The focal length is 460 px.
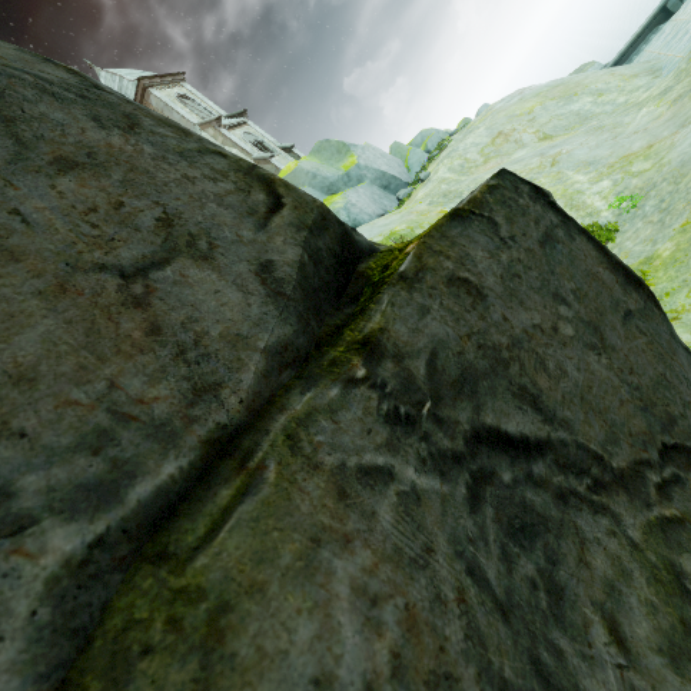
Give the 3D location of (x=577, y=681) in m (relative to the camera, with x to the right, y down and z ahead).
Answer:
(0.43, 0.62, 0.81)

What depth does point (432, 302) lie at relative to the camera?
1.39m

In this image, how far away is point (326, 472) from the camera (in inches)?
34.5

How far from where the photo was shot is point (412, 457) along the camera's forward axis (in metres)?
1.02

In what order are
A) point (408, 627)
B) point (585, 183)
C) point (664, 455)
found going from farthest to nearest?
point (585, 183), point (664, 455), point (408, 627)

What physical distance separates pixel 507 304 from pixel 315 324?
685 millimetres

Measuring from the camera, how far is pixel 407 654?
2.18ft

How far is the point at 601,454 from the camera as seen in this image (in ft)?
4.43

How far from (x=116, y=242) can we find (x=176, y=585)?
2.47ft

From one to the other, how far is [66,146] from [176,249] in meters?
0.40

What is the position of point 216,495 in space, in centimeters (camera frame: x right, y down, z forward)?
(-22, 26, 78)

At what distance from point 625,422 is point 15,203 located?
5.86 ft

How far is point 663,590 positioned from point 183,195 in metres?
1.59

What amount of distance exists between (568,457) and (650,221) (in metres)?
11.3

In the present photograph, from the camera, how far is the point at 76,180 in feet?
3.71

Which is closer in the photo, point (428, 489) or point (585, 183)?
point (428, 489)

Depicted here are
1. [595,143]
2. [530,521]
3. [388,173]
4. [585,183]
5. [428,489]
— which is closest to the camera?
[428,489]

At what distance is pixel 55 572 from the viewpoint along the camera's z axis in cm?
64

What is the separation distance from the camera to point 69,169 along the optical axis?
1146 millimetres

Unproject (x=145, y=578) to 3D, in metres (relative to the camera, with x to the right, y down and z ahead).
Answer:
(-0.29, 0.34, 0.68)

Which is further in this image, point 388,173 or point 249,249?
point 388,173

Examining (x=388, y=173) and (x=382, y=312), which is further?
(x=388, y=173)

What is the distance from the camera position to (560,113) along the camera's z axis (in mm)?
20567
